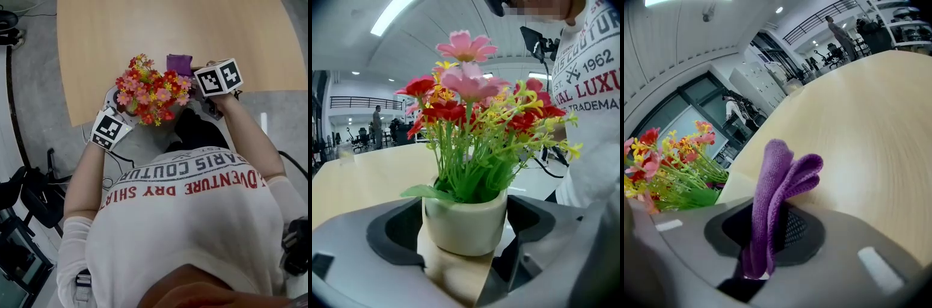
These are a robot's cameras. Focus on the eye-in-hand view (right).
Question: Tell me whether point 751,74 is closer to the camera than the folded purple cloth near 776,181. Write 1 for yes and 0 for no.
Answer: 0

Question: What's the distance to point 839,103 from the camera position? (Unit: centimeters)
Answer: about 23.5 cm

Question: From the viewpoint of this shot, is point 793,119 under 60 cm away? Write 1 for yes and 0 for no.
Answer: 1

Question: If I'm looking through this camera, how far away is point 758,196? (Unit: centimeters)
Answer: about 7.0 cm

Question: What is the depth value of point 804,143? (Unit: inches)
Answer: about 9.1 in

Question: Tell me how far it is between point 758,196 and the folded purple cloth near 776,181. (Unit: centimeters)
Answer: about 1.9 cm

